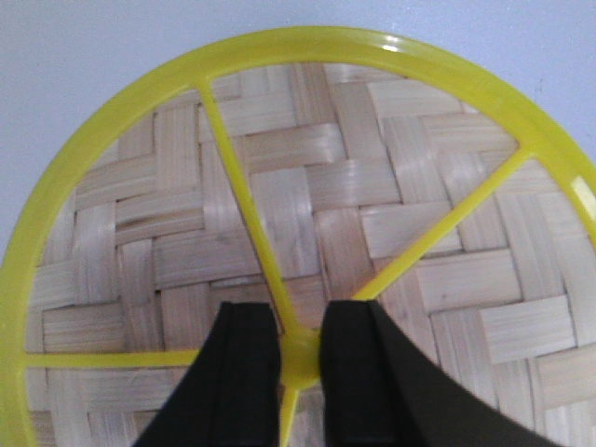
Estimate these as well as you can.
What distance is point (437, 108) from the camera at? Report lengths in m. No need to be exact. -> Depth: 0.15 meters.
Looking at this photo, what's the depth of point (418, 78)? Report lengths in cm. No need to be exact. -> Close to 15 centimeters.
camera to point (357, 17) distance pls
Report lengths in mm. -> The depth is 306 millimeters.
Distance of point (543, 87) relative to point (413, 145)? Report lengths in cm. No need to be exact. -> Straight line: 20 centimeters.
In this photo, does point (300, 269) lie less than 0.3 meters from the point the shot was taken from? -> Yes
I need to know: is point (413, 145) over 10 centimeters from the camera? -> Yes
